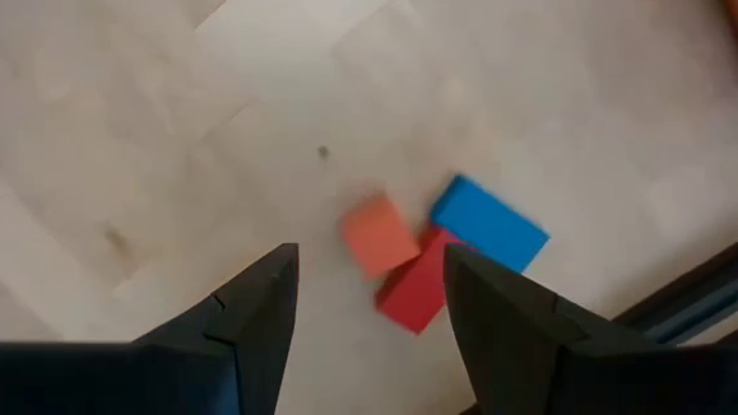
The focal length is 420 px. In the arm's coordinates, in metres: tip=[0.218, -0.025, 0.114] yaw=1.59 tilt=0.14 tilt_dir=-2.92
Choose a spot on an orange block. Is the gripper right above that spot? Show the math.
Orange block: pixel (377, 233)
Where the gripper would land: (357, 171)
Offset right in the picture ≈ 0.011 m
Offset up in the picture ≈ -0.025 m
Picture right, in the arm's axes = (cos(yaw), sin(yaw)) = (cos(1.59), sin(1.59)) = (-0.019, 1.000)
Picture up, in the arm's axes = (-sin(yaw), cos(yaw)) = (-1.000, -0.019)
Move = offset right · picture right + offset up · picture up = 0.011 · (-0.019, 1.000) + (-0.025) · (-1.000, -0.019) = (0.025, 0.011) m
Target = tip + move = (0.218, -0.025) + (0.025, 0.011) = (0.243, -0.014) m
Length of the move = √(0.025² + 0.011²) = 0.027 m
Lined up (within 0.02 m)? 0.027 ≥ 0.02, so no
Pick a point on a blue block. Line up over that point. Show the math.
Blue block: pixel (491, 223)
Where the gripper would land: (357, 171)
Offset right in the picture ≈ 0.072 m
Offset up in the picture ≈ -0.024 m
Picture right, in the arm's axes = (cos(yaw), sin(yaw)) = (cos(1.59), sin(1.59)) = (-0.019, 1.000)
Picture up, in the arm's axes = (-sin(yaw), cos(yaw)) = (-1.000, -0.019)
Move = offset right · picture right + offset up · picture up = 0.072 · (-0.019, 1.000) + (-0.024) · (-1.000, -0.019) = (0.023, 0.072) m
Target = tip + move = (0.218, -0.025) + (0.023, 0.072) = (0.241, 0.047) m
Length of the move = √(0.023² + 0.072²) = 0.076 m
Lined up before the move (within 0.02 m)? 0.076 ≥ 0.02, so no
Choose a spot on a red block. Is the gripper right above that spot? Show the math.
Red block: pixel (417, 284)
Where the gripper would land: (357, 171)
Offset right in the picture ≈ 0.034 m
Offset up in the picture ≈ -0.061 m
Picture right, in the arm's axes = (cos(yaw), sin(yaw)) = (cos(1.59), sin(1.59)) = (-0.019, 1.000)
Picture up, in the arm's axes = (-sin(yaw), cos(yaw)) = (-1.000, -0.019)
Move = offset right · picture right + offset up · picture up = 0.034 · (-0.019, 1.000) + (-0.061) · (-1.000, -0.019) = (0.060, 0.035) m
Target = tip + move = (0.218, -0.025) + (0.060, 0.035) = (0.278, 0.010) m
Length of the move = √(0.060² + 0.035²) = 0.069 m
Lined up (within 0.02 m)? 0.069 ≥ 0.02, so no
